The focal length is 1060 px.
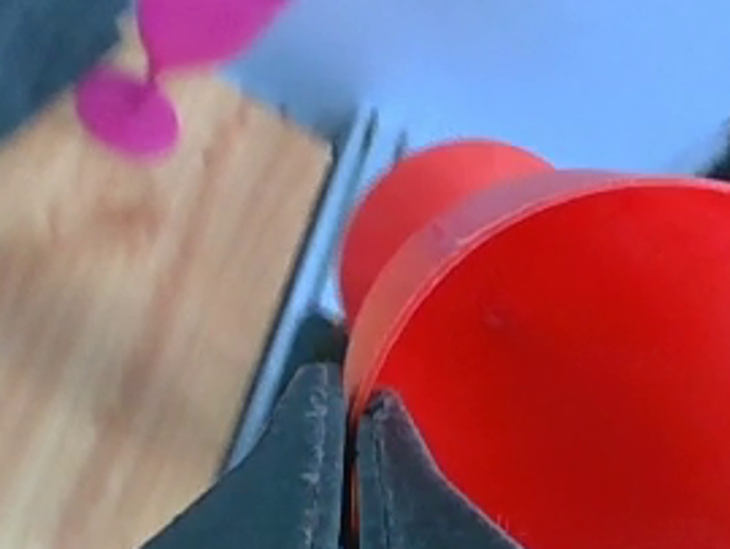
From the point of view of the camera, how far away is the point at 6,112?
0.643 m

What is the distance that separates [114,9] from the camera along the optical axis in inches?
29.19

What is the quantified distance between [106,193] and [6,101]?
8.4cm

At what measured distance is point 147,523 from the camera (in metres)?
0.586

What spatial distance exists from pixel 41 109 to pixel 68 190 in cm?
5.9

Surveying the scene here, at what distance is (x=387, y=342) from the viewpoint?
0.134m

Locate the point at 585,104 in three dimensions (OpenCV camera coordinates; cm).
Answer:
(16.9, -13.1, 81.1)

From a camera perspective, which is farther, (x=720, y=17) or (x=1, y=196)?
(x=720, y=17)

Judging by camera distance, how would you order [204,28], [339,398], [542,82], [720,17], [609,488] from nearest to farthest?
[339,398]
[609,488]
[204,28]
[720,17]
[542,82]

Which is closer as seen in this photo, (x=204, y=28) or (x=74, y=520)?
(x=74, y=520)

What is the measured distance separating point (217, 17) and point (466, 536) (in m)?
0.549

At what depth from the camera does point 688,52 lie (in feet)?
2.489

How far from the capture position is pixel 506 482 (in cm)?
17.6

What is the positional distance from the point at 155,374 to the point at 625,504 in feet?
1.618

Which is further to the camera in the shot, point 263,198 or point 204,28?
point 263,198

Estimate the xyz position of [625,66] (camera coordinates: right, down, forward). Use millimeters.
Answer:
(192, -154, 778)

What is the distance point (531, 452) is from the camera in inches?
6.95

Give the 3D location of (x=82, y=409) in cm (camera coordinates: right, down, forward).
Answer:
(-16.0, 7.6, 59.8)

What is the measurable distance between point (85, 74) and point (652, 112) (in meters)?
0.419

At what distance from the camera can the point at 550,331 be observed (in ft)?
0.577

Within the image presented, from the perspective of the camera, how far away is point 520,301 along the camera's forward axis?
0.572 ft

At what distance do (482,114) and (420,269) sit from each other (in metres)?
0.718

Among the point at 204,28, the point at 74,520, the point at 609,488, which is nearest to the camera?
the point at 609,488
